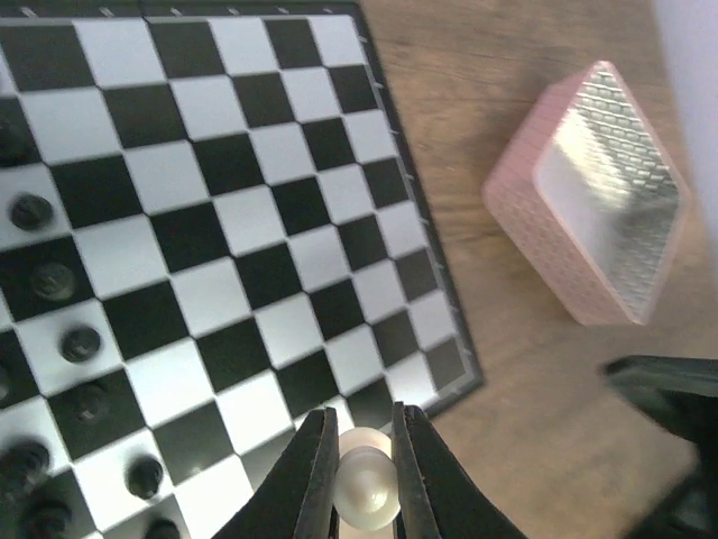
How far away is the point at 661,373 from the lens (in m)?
0.145

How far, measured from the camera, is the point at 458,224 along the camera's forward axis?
13.34 inches

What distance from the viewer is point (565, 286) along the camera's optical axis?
0.375m

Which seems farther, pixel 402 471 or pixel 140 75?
pixel 140 75

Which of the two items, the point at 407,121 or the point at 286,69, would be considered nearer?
the point at 286,69

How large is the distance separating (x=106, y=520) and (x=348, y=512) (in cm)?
18.9

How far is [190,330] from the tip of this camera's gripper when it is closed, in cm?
14.7

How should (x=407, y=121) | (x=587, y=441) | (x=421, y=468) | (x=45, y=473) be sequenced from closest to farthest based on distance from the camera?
1. (x=421, y=468)
2. (x=45, y=473)
3. (x=407, y=121)
4. (x=587, y=441)

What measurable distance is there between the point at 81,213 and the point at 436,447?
0.638 ft

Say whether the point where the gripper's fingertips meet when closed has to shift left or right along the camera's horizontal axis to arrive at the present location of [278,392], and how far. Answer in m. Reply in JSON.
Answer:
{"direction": "left", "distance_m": 0.046}

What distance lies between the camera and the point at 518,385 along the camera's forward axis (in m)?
0.354

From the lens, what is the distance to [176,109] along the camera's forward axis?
0.223 metres

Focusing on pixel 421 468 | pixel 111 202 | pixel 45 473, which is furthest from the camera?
pixel 111 202

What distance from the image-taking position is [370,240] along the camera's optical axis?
10.82 inches

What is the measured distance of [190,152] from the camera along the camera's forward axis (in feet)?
0.735

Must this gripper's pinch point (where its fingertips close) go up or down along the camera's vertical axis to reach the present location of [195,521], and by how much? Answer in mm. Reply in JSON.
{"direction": "down", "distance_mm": 83}

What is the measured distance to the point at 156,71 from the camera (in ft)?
0.721

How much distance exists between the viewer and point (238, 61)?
0.797 ft

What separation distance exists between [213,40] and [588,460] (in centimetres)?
43.6

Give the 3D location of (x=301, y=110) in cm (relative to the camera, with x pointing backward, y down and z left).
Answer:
(-26.0, -9.6, 3.7)

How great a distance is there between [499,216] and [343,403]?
0.656 feet

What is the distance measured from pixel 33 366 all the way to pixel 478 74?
366 millimetres

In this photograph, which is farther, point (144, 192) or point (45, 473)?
point (144, 192)

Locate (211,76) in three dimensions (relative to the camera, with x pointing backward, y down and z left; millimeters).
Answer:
(-234, -105, 82)

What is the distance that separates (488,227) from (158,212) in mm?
247

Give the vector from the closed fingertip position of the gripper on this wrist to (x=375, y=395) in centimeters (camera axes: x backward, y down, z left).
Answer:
(-17.0, 3.9, -0.6)

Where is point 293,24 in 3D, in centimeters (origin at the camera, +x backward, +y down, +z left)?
(-26.4, -15.1, 4.3)
